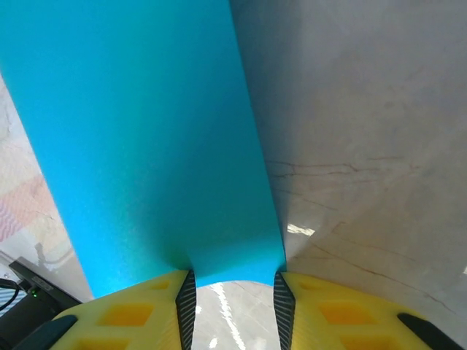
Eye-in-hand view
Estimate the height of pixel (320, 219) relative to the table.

0.0 cm

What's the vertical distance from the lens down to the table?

5.2 cm

